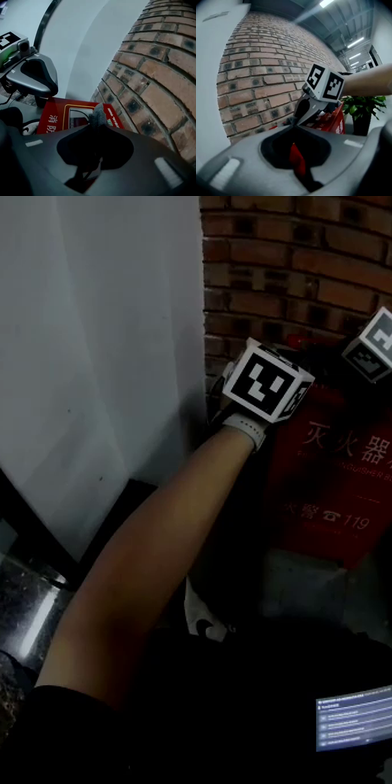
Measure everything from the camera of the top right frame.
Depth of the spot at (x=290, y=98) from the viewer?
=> 33.0cm
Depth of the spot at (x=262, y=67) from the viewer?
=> 27.0cm
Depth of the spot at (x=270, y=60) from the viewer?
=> 30.4cm
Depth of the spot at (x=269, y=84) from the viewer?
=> 27.9cm
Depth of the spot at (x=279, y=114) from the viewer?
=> 27.8cm
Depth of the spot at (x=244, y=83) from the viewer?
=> 20.8cm
